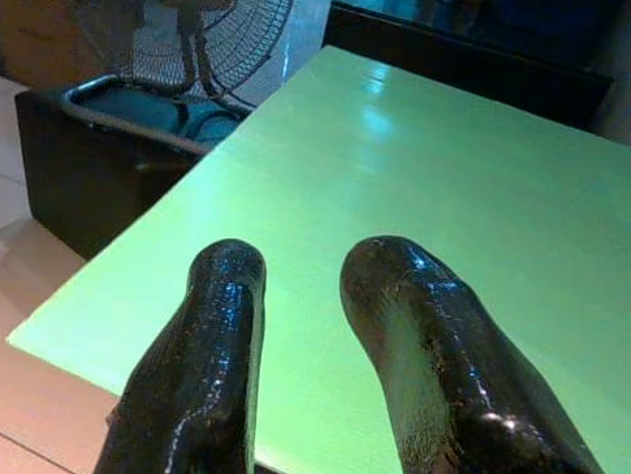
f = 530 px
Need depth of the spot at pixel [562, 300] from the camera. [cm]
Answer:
Around 39.5 centimetres.
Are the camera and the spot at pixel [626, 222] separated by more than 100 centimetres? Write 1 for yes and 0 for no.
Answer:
0
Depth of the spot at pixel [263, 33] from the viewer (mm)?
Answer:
I'd say 812 millimetres.
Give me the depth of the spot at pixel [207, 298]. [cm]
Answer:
I'd estimate 7.6 centimetres.
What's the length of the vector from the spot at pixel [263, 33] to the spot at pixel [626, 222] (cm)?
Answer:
I get 56.0 centimetres.
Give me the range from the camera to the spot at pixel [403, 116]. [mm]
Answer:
Depth: 602 millimetres.
